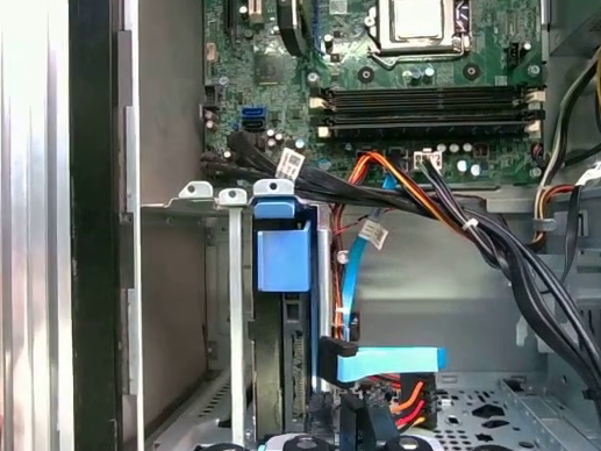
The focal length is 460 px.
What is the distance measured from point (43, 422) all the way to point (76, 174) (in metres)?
0.290

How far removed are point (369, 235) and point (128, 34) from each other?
17.7 cm

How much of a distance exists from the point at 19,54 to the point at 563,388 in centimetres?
48.3

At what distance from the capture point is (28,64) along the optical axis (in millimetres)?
383

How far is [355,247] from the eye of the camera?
11.62 inches

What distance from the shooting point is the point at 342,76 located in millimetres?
333

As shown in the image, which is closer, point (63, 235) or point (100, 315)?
point (100, 315)

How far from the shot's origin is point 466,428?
0.264m

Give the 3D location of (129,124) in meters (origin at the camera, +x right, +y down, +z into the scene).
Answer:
(-0.071, -0.042, 0.193)

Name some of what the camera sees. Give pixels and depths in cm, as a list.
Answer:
- disk (284, 260): 19.6 cm

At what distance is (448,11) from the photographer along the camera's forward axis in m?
0.321

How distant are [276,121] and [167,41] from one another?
92 mm

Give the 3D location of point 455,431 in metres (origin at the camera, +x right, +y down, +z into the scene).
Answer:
(0.090, 0.121, 0.262)

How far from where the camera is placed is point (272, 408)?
20.0 cm

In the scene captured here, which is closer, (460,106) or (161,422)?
(161,422)

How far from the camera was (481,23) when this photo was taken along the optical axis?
0.322 meters

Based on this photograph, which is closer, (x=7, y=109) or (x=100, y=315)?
(x=100, y=315)

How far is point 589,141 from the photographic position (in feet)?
1.046
